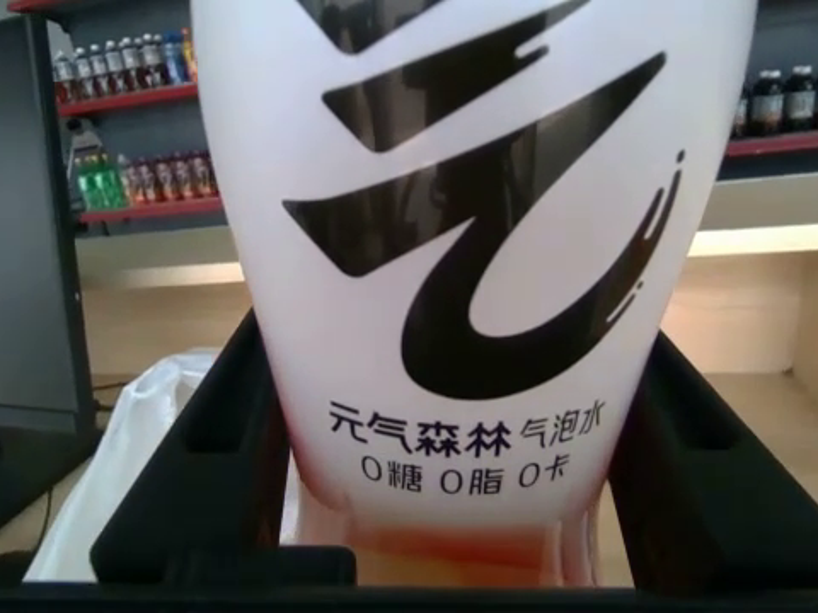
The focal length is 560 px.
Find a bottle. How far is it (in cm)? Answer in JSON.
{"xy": [801, 82], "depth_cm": 149.7}
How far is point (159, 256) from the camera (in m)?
0.532
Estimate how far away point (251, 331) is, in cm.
10.1
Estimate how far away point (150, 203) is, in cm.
186.7
